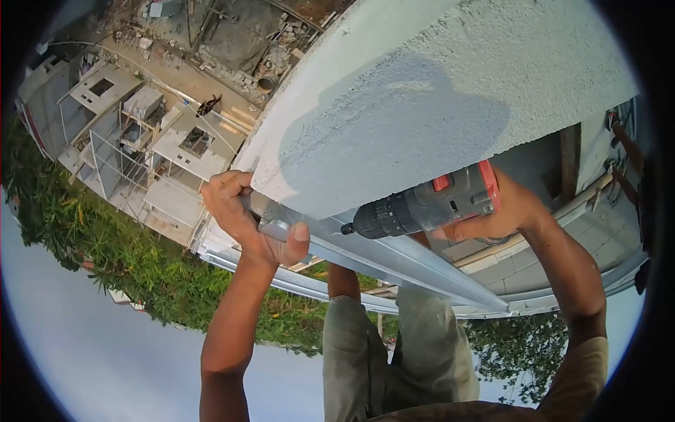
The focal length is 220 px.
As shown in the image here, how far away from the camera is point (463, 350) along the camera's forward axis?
0.292 meters

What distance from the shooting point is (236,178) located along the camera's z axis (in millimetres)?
187

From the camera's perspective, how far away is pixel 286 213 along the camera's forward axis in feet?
0.791

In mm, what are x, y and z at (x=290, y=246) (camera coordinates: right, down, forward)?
(-34, 38, 195)

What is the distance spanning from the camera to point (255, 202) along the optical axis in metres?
0.226

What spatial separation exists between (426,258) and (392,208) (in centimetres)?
27.6

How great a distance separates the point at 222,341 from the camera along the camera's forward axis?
0.229 m

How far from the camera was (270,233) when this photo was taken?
0.208 metres

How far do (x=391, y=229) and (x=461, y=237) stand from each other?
0.221 feet

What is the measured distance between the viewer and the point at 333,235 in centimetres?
27.5

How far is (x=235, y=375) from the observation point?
0.774 feet

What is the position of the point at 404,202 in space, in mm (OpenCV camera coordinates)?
(66, -2, 178)

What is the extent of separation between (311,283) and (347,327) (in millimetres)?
607

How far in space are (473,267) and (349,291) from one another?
3.895 feet

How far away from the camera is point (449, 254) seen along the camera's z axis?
1.689m

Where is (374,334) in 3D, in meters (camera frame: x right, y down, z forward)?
(0.125, 0.346, 0.495)
